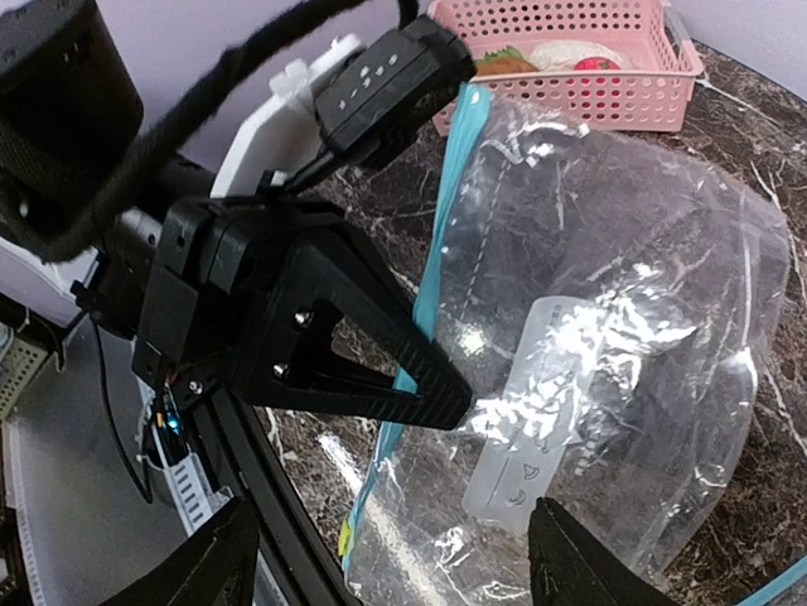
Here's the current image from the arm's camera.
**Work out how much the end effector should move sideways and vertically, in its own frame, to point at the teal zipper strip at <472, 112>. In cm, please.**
2 centimeters right; 9 centimeters up.

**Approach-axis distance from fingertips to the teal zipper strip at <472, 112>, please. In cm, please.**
7 centimeters.

